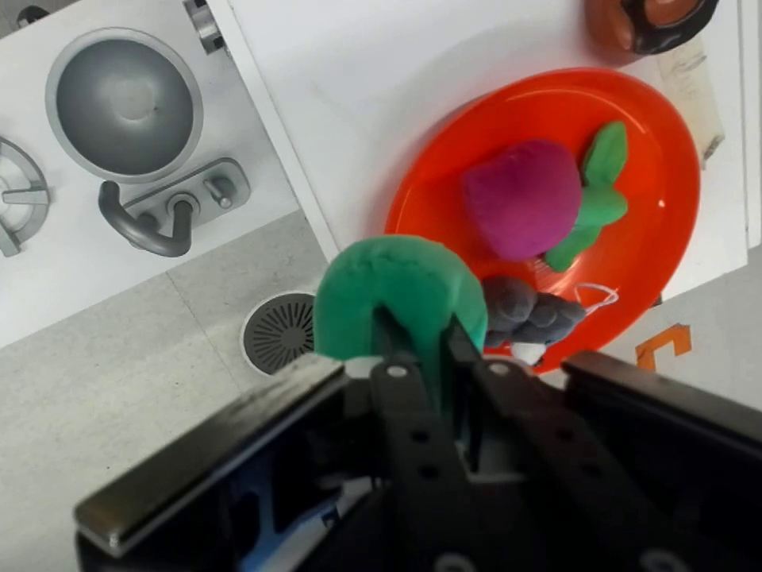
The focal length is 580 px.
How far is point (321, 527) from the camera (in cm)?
12.0
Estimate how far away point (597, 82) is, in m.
0.30
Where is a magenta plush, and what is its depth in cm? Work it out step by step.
Location: (520, 187)
Edges: (476, 227), (578, 171)
Size in the image = √((578 − 476)² + (227 − 171)²) = 116 px
True size ≈ 5.5 cm
Distance from the camera = focal length × true size / size in the image = 580 × 5.5 / 116 = 27.5 cm
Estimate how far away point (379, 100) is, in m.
0.29
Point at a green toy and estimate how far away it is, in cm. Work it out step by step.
Location: (605, 205)
Edges: (576, 256), (626, 135)
Size in the image = √((626 − 576)² + (256 − 135)²) = 131 px
True size ≈ 7.1 cm
Distance from the camera = focal length × true size / size in the image = 580 × 7.1 / 131 = 31.4 cm
